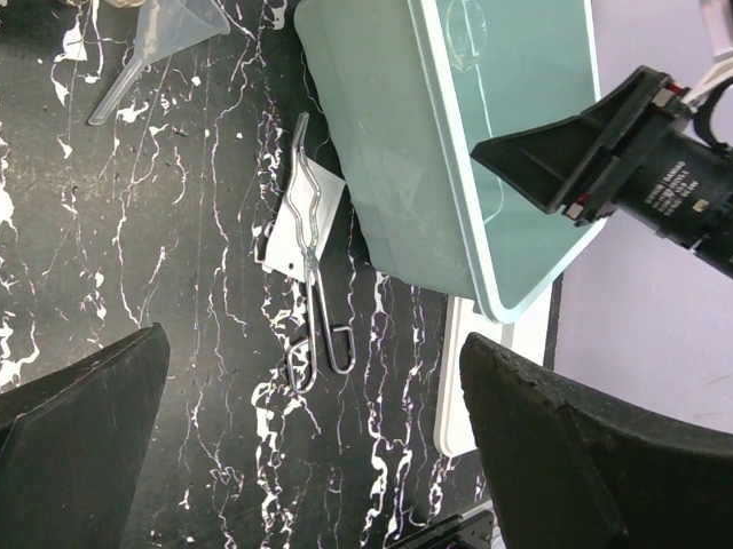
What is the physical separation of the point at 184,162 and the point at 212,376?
0.162m

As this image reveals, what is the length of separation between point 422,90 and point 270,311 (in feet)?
0.672

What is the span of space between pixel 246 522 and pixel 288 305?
188 mm

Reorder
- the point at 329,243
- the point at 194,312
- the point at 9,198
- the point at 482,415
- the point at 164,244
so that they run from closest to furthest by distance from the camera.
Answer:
the point at 482,415 < the point at 9,198 < the point at 164,244 < the point at 194,312 < the point at 329,243

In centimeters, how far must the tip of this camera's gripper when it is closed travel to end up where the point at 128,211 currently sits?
22.7

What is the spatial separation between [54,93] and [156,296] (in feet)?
0.466

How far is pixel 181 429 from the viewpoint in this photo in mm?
358

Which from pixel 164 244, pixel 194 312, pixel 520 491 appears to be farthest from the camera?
pixel 194 312

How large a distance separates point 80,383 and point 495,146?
1.095 ft

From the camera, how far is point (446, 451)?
59.0 centimetres

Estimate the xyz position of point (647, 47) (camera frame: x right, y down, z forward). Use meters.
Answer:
(0.390, -0.317, 0.729)

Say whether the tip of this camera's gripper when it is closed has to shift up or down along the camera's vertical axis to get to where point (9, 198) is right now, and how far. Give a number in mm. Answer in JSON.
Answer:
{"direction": "up", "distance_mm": 63}

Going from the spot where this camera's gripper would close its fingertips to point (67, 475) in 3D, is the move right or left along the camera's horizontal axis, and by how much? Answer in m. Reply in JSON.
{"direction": "left", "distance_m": 0.038}

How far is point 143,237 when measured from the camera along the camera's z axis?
323 millimetres

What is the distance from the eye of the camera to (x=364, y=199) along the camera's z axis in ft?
1.403

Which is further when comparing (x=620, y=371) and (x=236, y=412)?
(x=620, y=371)

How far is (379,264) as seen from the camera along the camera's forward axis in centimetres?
46.3

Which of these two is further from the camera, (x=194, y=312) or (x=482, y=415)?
(x=194, y=312)

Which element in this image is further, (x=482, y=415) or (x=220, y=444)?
(x=220, y=444)

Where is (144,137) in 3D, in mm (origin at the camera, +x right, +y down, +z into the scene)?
(-148, -92, 318)

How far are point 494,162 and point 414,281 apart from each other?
0.395 feet

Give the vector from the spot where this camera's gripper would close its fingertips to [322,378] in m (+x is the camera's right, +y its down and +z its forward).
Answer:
(-0.024, 0.076, 0.304)

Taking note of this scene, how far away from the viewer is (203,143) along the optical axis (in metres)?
0.347

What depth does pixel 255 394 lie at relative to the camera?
40.2 cm

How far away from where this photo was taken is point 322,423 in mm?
458

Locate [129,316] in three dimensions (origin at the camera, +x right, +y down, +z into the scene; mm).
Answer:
(-161, 29, 322)

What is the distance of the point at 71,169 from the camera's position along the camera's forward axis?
0.288 meters
